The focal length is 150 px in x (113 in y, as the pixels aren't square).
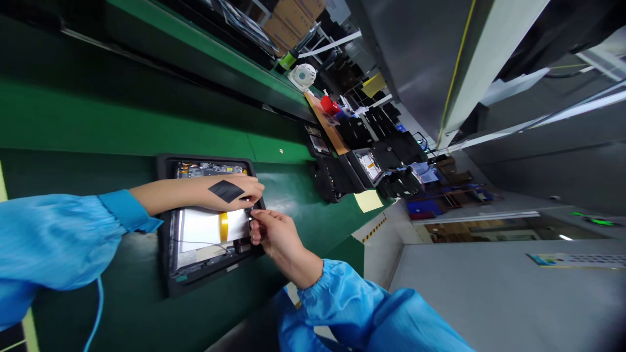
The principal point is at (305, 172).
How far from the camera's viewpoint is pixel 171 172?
0.756 feet

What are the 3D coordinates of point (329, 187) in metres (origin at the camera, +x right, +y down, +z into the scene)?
(0.077, 0.065, 0.497)

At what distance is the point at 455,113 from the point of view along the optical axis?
1.307 feet

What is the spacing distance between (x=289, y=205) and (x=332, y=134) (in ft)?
1.971

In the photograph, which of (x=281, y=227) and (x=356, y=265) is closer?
(x=281, y=227)

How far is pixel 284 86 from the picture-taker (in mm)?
817

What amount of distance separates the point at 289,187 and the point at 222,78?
1.195 m

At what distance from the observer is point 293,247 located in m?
0.230

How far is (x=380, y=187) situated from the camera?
957 millimetres

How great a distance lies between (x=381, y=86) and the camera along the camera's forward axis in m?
1.026

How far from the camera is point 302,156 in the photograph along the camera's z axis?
0.553 m

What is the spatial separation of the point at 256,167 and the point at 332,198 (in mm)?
277

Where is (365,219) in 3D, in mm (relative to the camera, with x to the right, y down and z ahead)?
(265, 276, 676)

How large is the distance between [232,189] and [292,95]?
91.9 cm

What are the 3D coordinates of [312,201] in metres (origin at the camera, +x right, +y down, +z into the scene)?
(0.020, 0.115, 0.469)

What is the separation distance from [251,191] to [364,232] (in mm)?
2530

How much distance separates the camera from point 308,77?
845 millimetres

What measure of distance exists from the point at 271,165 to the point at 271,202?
134 millimetres

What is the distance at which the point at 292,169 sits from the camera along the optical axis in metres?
0.476
